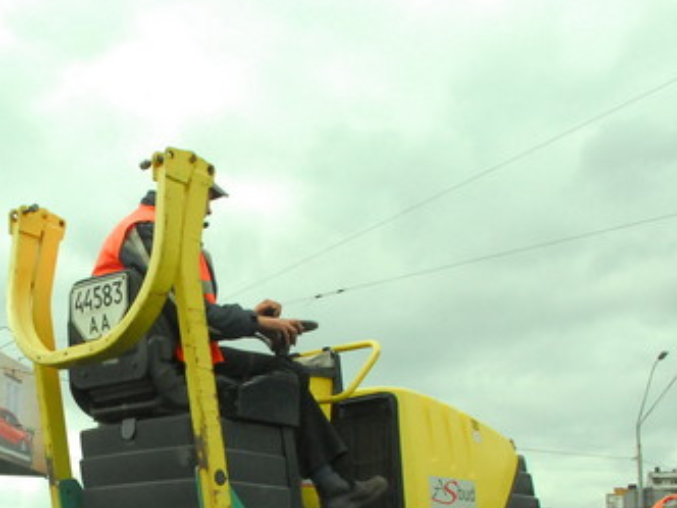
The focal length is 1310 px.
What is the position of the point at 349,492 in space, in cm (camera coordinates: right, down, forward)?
(5, 111, 615)

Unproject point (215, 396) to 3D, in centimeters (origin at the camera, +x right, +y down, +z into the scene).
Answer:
(-51, 59, 537)

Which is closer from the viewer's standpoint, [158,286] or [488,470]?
[158,286]

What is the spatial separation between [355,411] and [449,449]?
1.70ft

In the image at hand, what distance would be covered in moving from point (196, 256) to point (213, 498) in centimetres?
100

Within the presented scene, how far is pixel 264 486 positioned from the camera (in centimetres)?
567

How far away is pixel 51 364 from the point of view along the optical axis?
5647 mm

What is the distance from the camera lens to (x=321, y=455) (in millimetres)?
6131

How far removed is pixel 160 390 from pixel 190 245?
626 mm

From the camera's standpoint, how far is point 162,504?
5.42m

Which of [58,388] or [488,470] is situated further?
[488,470]

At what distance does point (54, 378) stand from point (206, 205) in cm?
118

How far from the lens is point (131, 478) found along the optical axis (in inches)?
220

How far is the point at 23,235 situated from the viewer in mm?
6291

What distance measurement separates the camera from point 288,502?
580 cm

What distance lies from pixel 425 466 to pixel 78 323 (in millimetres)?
1951

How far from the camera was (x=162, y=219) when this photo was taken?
17.2ft

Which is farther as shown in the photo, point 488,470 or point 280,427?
point 488,470

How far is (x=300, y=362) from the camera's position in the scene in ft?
20.5

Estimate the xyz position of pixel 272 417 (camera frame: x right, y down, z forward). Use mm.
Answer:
(-294, 722, 5802)

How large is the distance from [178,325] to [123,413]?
523 millimetres
